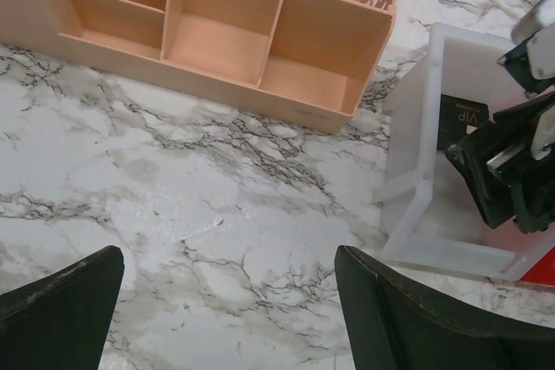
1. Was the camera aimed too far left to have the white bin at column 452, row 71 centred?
Yes
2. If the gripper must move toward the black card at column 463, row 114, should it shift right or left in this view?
Right
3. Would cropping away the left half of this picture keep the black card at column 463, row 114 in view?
Yes
